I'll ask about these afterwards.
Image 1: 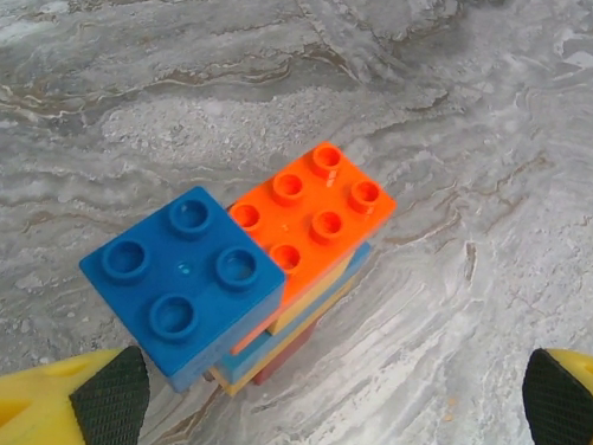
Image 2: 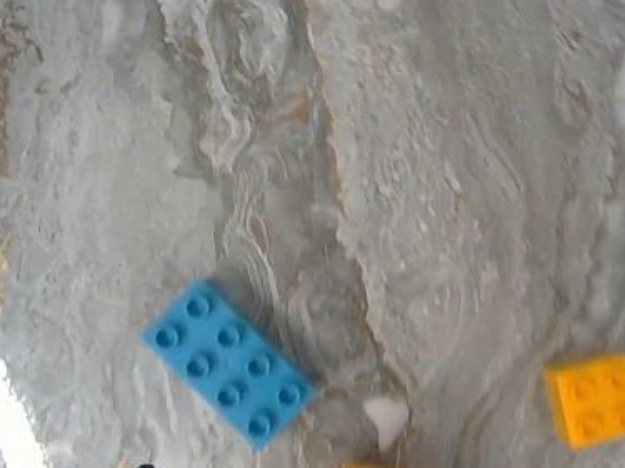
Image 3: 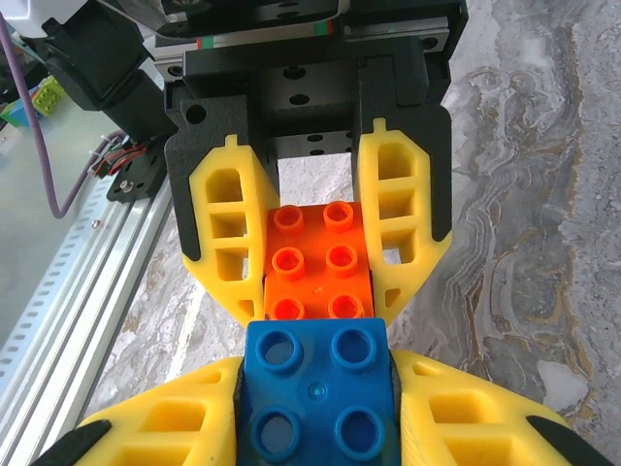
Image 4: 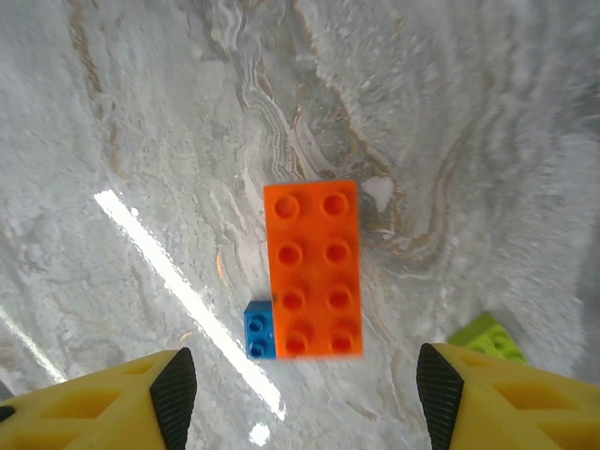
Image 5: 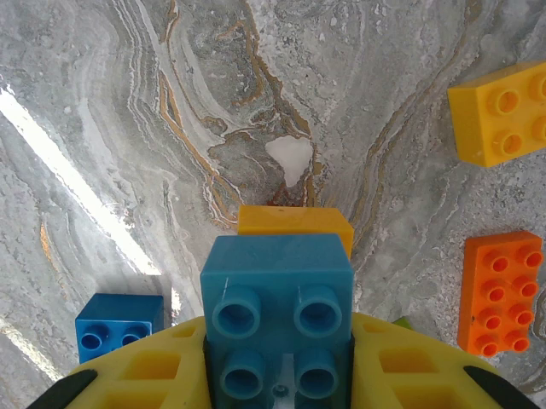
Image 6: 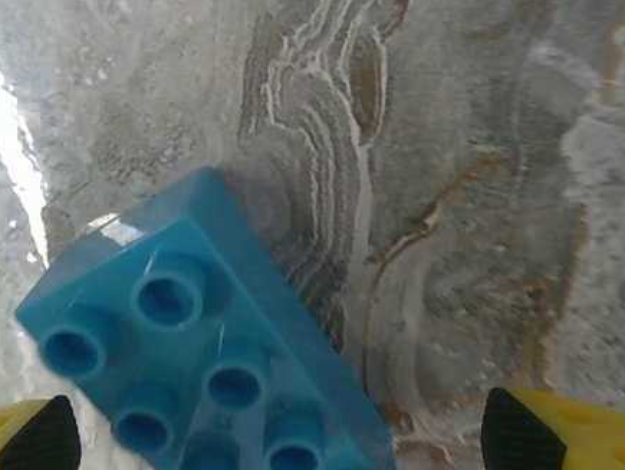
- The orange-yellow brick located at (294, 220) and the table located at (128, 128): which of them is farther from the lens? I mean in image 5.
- the table
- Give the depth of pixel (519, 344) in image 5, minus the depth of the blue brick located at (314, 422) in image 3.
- 0.10 m
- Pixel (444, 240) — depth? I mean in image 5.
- 0.16 m
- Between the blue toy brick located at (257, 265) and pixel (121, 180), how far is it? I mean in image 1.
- 0.18 m
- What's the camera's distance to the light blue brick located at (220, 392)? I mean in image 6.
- 0.08 m
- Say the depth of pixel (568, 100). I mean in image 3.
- 0.23 m
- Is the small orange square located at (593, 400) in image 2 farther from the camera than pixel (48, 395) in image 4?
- yes
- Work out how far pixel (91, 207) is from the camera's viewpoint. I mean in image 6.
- 0.09 m
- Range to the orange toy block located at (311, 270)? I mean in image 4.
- 0.13 m
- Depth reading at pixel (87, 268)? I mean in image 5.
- 0.15 m
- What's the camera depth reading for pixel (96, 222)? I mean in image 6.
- 0.09 m
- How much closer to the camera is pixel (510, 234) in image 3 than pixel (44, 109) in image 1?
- 0.07 m
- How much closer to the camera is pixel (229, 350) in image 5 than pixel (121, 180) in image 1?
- 0.18 m
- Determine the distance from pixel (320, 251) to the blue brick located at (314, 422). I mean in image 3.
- 0.06 m
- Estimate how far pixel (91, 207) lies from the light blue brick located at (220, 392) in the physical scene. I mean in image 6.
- 0.04 m
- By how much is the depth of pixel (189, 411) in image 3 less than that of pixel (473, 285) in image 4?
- 0.16 m
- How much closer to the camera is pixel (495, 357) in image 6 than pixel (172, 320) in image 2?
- 0.15 m
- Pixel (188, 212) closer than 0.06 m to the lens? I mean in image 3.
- no
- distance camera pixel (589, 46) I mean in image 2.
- 0.28 m
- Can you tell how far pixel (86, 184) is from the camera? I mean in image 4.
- 0.24 m
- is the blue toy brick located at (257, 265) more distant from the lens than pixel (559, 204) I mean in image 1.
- no
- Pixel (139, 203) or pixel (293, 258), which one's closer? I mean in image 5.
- pixel (293, 258)
